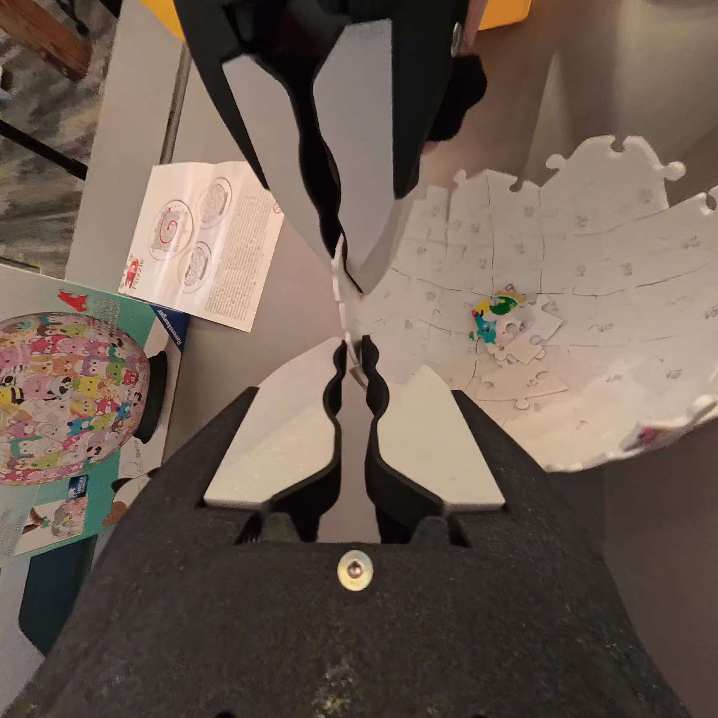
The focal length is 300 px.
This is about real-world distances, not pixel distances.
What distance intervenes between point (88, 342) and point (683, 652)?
38.1 centimetres

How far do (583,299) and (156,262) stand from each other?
14.48 inches

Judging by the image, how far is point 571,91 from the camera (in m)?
0.177

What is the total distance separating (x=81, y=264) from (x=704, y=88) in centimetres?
57.4

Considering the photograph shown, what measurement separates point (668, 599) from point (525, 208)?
191 millimetres

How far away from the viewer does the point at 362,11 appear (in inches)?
2.88

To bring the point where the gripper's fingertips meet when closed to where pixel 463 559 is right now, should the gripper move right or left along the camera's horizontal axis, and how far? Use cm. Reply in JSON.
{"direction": "right", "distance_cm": 1.9}

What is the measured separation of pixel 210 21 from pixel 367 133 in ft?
0.196

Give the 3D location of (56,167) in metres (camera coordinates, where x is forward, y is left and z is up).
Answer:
(2.057, 2.065, 1.309)

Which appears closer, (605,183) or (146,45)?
(605,183)

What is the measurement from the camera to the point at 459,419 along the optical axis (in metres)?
0.084

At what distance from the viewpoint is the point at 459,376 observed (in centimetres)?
16.6

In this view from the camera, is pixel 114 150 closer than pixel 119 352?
No

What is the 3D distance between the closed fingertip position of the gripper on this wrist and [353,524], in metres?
0.132

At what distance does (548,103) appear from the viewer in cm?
18.1

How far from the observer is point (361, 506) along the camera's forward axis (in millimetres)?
201

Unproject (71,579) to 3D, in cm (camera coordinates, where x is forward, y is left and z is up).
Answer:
(31.8, 30.3, -23.3)

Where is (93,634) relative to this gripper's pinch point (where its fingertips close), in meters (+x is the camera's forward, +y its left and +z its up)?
(-0.099, 0.039, -0.050)

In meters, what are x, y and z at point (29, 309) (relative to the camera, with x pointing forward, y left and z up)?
(0.190, 0.208, 0.031)

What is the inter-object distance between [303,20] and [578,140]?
165mm

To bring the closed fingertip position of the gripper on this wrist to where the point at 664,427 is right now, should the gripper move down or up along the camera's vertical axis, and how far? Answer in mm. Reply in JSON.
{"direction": "down", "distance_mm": 26}

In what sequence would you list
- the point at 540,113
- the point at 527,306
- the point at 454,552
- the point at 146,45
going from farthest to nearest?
the point at 146,45
the point at 540,113
the point at 527,306
the point at 454,552

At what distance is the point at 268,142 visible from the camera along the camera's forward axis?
0.110 m

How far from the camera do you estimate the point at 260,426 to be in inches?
3.19

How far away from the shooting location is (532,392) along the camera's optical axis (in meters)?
0.147

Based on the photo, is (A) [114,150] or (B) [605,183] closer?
(B) [605,183]

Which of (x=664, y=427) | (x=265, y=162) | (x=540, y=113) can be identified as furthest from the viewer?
(x=540, y=113)
